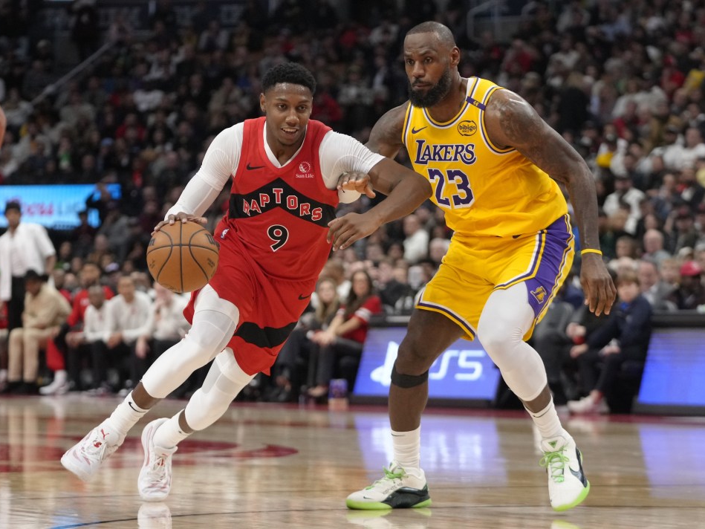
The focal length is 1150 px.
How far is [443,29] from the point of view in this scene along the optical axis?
522 centimetres

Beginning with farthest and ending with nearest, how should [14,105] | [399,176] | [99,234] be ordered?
[14,105] > [99,234] > [399,176]

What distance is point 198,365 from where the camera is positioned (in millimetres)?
5221

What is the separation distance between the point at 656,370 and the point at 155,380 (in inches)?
273

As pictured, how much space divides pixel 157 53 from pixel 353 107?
5.60 m

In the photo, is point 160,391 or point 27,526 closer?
point 27,526

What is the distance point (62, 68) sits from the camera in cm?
2435

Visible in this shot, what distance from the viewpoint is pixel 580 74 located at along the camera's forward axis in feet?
55.8

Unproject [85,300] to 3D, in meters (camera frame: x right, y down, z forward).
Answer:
(-3.60, 0.49, 15.59)

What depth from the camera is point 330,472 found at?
6348 millimetres

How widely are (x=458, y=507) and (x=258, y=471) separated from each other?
1.60m

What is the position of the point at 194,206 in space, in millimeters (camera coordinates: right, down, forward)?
(-734, -267, 5354)

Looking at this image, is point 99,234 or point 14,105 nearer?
point 99,234

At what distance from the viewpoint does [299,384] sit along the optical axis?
1363 cm

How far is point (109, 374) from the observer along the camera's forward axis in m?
15.6

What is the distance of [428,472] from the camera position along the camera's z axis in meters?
6.50

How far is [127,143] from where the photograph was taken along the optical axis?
20684 mm

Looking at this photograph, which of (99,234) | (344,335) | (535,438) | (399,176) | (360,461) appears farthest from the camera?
(99,234)

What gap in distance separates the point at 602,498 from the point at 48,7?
73.6ft

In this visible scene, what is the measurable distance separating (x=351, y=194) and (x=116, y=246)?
13.6m

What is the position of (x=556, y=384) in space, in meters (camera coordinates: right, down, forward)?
(2.06, 1.22, 11.70)

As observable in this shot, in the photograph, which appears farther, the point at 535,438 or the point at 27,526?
the point at 535,438

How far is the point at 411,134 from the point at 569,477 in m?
1.73
